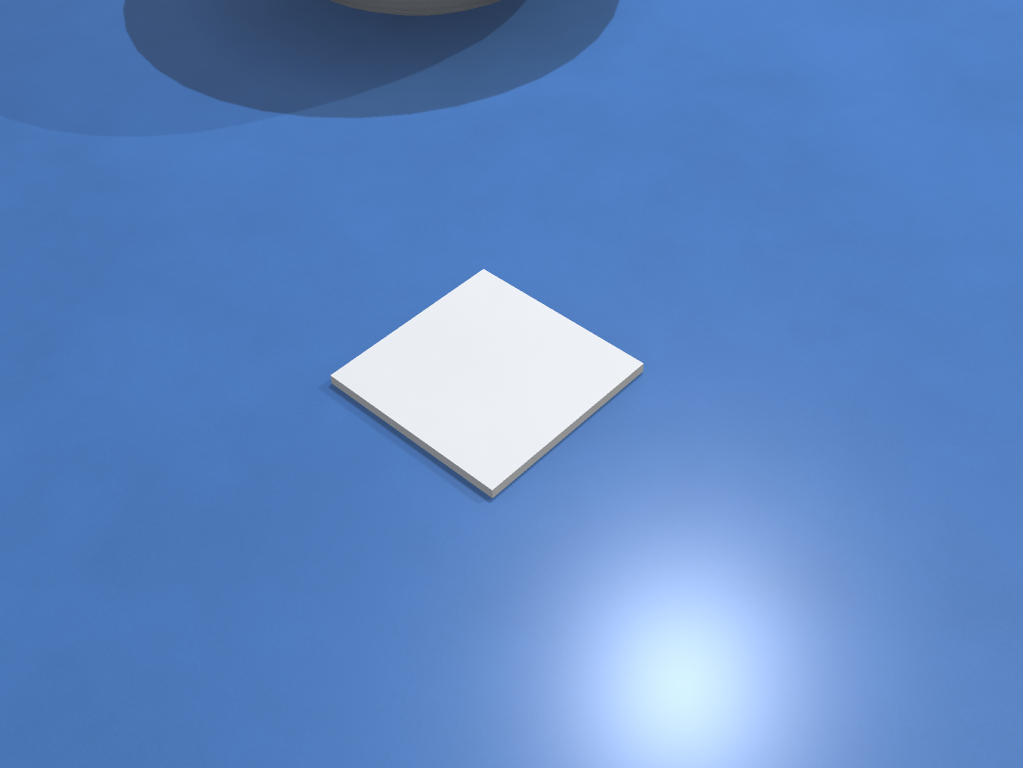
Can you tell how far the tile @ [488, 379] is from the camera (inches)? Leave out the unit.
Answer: 12.7
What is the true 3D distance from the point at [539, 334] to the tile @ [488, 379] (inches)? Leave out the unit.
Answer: 0.9
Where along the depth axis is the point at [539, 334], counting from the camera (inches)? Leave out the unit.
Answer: 13.2
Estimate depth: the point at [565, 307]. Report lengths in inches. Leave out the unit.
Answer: 13.7
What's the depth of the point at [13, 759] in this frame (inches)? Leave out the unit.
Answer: 9.8
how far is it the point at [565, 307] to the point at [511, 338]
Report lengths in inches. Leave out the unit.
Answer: 0.9
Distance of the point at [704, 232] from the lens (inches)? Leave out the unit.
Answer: 14.6
